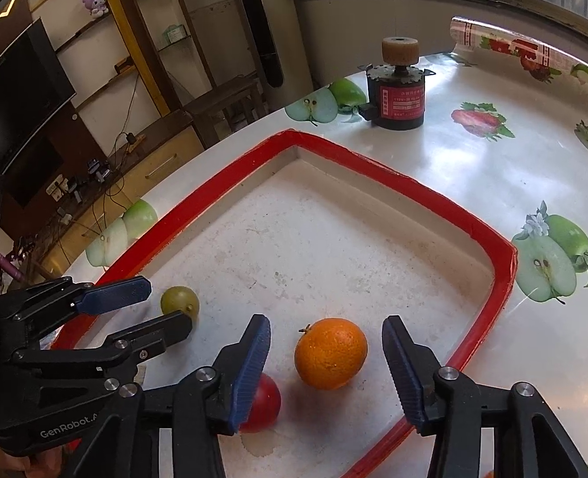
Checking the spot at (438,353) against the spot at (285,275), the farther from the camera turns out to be the spot at (285,275).
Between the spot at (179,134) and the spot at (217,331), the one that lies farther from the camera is the spot at (179,134).
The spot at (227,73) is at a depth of 67.7in.
